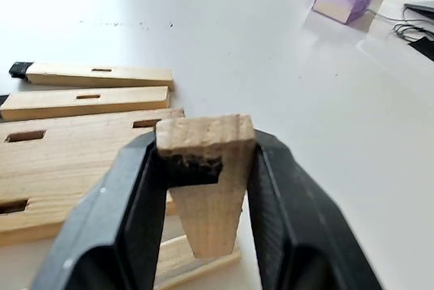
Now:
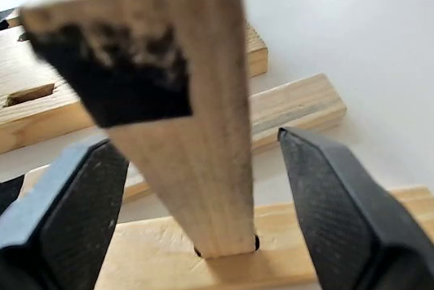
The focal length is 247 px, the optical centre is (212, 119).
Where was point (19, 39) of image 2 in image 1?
[7, 139]
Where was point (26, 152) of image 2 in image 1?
out of view
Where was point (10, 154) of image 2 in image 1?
out of view
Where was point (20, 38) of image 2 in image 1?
[8, 138]
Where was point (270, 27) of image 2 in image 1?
hidden
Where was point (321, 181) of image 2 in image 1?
on the gripper
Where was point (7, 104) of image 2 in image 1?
out of view
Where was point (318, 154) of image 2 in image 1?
on the gripper
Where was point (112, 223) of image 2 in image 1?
on the gripper
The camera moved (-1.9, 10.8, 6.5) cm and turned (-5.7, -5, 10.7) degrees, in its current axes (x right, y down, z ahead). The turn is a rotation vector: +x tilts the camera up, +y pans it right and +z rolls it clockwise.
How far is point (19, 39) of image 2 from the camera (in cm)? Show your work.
In image 1: (7, 139)
Lens distortion: small
Without the rotation = (7, 139) rotated by (5.7, 5, -10.7) degrees = (47, 147)
Shift in y = 147 − 39 = 108 px
Pixels from centre = 147 − 119 = 28 px
Depth = (focal length × move down − pixels from centre × move ahead) ÷ shift = (247 × 10.8 − 28 × 6.5) ÷ 108 = (2667.6 − 182) ÷ 108 = 2485.6 ÷ 108 = 23.0 cm
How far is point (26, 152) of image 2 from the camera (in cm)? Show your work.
In image 1: out of view, so can't triangulate
Estimated depth ≈ 18.1 cm
